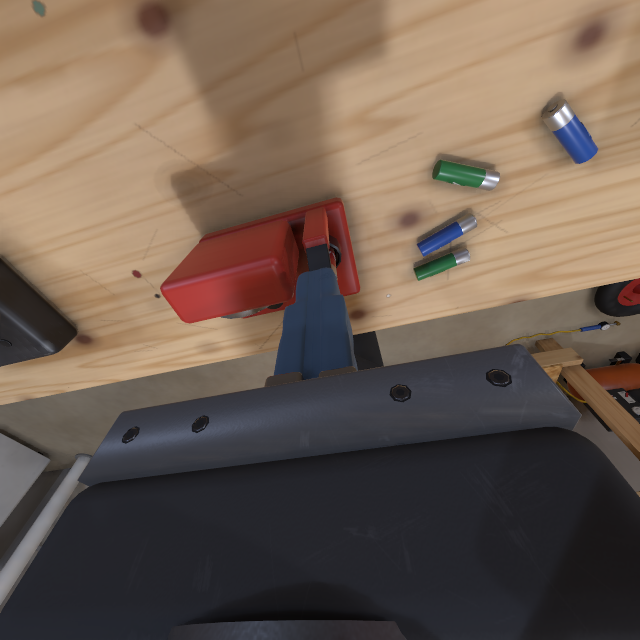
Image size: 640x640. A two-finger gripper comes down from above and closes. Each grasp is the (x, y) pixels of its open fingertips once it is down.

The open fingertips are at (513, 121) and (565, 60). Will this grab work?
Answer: No

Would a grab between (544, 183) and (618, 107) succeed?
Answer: Yes

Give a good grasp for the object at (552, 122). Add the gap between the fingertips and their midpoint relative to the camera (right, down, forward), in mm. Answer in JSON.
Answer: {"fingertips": [[541, 156], [593, 105]], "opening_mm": 37, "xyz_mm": [181, -138, 199]}

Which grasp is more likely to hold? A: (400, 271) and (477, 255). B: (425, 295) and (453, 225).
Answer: A

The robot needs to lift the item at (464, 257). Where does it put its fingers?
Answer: [[406, 288], [478, 232]]

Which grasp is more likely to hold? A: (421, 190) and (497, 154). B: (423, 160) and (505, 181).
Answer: B

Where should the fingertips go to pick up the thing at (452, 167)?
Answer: [[453, 198], [475, 147]]

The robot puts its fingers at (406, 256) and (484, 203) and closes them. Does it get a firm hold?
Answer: Yes

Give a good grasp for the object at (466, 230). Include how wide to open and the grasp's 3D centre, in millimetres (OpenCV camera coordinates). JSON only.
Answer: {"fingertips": [[400, 251], [490, 212]], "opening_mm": 81, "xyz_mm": [112, -79, 245]}

